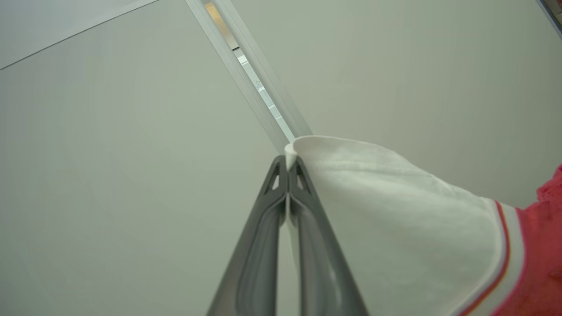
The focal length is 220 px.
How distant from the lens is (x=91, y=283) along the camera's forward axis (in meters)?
0.375

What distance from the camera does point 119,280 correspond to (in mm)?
381

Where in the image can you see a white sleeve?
(395, 210)

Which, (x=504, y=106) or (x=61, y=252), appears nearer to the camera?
(x=61, y=252)

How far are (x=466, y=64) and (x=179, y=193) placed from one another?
0.755 m

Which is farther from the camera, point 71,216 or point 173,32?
point 173,32

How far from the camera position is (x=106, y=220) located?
0.398 meters

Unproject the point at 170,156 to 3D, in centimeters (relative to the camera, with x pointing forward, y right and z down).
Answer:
(43.2, -22.4, 1.0)

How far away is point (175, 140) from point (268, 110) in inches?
8.03

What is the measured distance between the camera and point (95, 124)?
0.422m

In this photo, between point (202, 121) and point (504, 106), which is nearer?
point (202, 121)

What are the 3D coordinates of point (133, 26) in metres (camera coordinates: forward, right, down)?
(0.456, -0.322, -0.273)

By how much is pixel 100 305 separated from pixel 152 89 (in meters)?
0.425

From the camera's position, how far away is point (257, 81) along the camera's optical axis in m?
0.479

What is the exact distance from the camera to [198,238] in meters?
0.409

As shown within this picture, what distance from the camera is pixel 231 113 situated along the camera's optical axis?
1.522 feet

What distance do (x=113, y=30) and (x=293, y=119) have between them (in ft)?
1.428

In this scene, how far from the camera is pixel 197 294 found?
39.0cm
